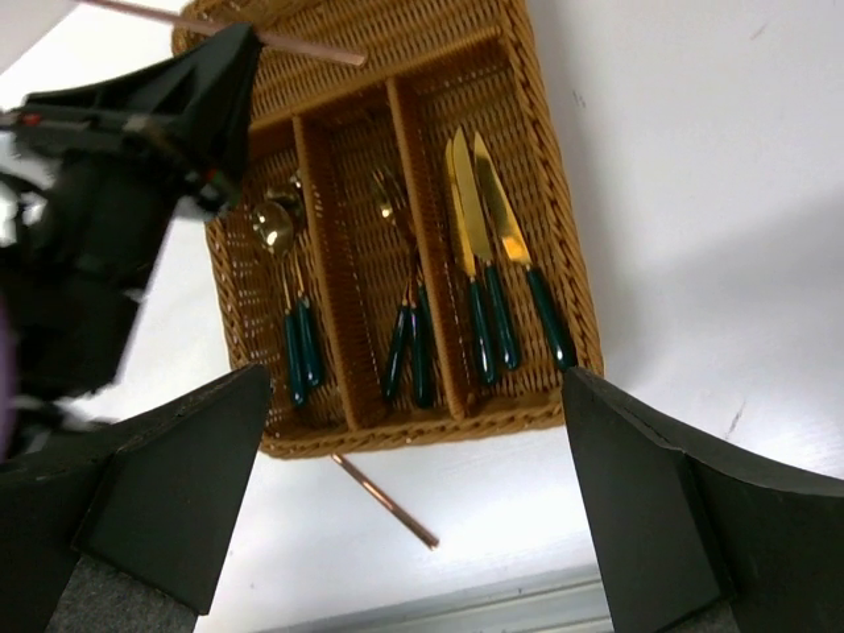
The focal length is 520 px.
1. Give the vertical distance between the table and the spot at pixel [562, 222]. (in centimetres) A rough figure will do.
6 cm.
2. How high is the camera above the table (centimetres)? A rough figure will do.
41 cm.
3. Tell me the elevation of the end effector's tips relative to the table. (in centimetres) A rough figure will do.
27 cm.
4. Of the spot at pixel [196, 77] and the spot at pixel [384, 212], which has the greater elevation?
The spot at pixel [196, 77].
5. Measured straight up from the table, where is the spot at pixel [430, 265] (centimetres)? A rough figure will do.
6 cm.
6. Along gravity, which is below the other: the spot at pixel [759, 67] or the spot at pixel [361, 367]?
The spot at pixel [759, 67].
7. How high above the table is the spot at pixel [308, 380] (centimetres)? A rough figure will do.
2 cm.
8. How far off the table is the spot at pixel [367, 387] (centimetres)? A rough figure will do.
3 cm.
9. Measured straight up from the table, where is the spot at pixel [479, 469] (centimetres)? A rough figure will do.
0 cm.
